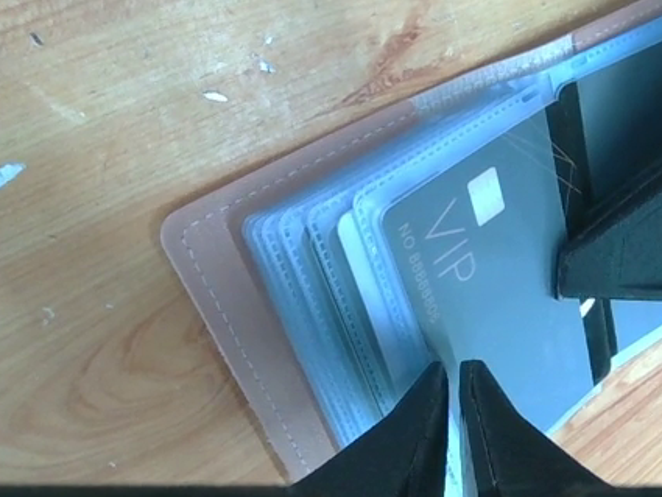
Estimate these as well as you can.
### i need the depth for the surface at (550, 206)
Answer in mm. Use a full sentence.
The depth at the surface at (550, 206) is 160 millimetres.

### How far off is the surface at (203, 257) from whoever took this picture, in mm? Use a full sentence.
The depth at the surface at (203, 257) is 138 millimetres.

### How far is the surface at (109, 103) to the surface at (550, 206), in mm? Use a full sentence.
The distance separating the surface at (109, 103) and the surface at (550, 206) is roughly 98 millimetres.

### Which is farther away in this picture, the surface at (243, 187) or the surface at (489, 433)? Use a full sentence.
Checking the surface at (243, 187) against the surface at (489, 433), the farther from the camera turns out to be the surface at (243, 187).

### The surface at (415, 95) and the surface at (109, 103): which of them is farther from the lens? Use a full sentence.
Of the surface at (415, 95) and the surface at (109, 103), the one sitting further away is the surface at (415, 95).

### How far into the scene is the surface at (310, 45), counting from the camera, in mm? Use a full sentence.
The surface at (310, 45) sits 134 millimetres from the camera.

